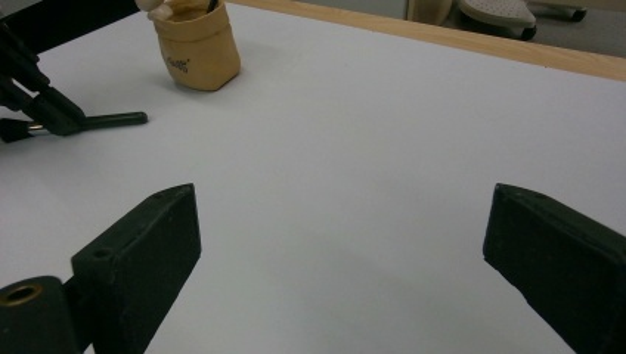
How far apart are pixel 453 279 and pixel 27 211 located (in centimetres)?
32.1

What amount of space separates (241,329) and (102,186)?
17.9 cm

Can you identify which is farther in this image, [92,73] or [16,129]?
[92,73]

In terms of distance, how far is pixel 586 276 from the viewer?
0.216ft

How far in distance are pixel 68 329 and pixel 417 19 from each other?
1661mm

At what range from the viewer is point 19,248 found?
23.2 centimetres

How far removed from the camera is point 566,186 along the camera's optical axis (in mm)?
226

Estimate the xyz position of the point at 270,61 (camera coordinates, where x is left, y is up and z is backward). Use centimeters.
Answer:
(5.0, 14.0, -38.9)

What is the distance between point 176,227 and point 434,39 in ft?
1.475

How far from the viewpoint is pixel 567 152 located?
24.8 cm

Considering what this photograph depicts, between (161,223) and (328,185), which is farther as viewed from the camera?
(328,185)

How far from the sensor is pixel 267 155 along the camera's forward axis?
0.903 feet

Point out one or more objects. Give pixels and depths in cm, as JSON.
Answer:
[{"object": "holder", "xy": [197, 47], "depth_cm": 31.7}]

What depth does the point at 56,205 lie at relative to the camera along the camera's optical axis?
257 millimetres

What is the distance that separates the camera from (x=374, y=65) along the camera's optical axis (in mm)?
361

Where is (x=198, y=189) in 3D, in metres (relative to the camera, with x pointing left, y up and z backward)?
(0.091, -0.010, -0.256)

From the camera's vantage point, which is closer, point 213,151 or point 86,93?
point 213,151

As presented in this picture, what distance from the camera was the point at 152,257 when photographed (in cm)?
7.0
